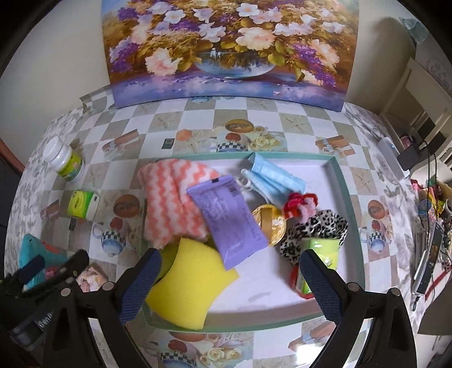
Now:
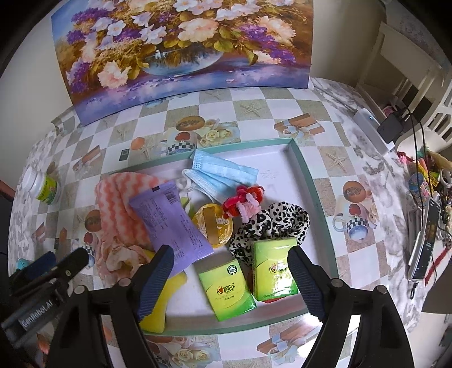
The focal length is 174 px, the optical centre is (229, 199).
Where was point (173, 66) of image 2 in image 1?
[225, 67]
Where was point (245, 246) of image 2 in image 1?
[296, 245]
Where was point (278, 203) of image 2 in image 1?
[326, 211]
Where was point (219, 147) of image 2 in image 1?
[270, 153]
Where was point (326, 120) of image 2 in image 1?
[356, 143]
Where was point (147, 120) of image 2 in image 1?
[194, 114]
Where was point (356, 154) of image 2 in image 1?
[378, 178]
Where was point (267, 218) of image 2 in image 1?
[319, 222]
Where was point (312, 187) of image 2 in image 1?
[348, 201]
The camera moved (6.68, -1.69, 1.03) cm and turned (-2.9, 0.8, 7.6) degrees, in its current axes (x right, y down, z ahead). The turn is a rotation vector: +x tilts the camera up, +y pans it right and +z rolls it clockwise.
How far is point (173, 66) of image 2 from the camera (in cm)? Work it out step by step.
Same point in image 1: (225, 67)
Lens distortion: too large to triangulate
Depth ~ 26.6 cm
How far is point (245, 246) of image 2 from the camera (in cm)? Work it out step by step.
Same point in image 1: (296, 245)
Lens distortion: too large to triangulate
Depth ~ 18.5 cm
